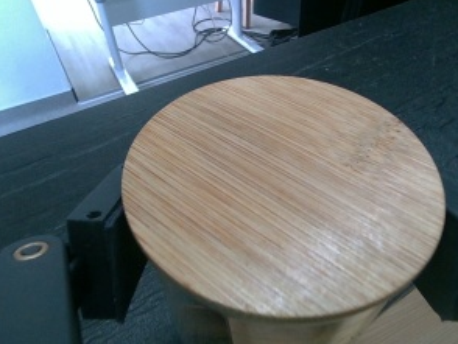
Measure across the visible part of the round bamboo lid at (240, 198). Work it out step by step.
Real size ~ 5.7 cm
Edges: (123, 198), (443, 198)
Size in pixels = 443 - 123 = 320 px
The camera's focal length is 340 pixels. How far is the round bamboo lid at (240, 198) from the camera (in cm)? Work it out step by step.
Depth = focal length * real size / size in pixels = 340 * 5.7 / 320 = 6.1 cm
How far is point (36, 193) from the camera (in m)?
0.178
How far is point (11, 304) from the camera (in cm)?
5.1
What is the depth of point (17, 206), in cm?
17.2
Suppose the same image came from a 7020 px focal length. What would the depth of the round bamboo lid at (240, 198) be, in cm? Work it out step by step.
Depth = focal length * real size / size in pixels = 7020 * 5.7 / 320 = 125.0 cm
